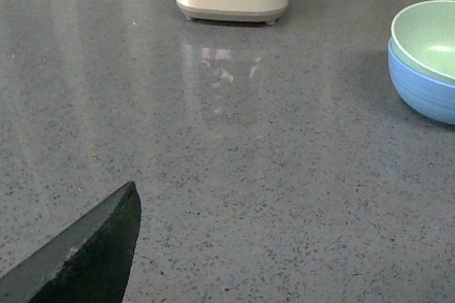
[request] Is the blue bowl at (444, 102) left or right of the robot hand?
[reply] right
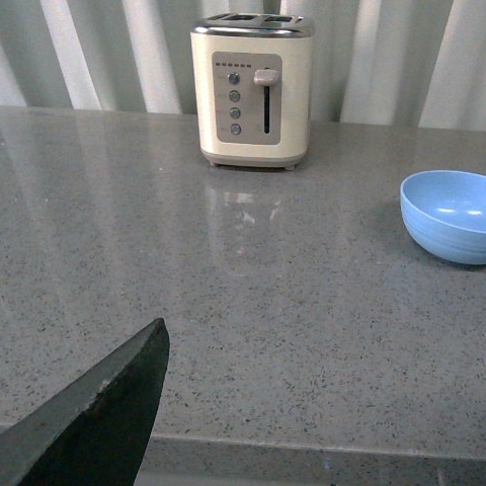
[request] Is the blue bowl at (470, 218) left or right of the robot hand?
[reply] right
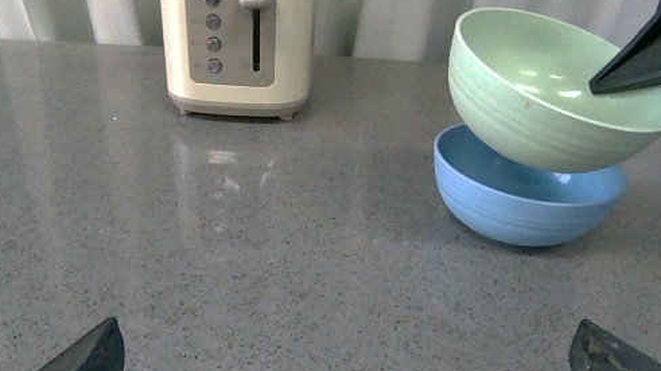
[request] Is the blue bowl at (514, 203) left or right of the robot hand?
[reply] right
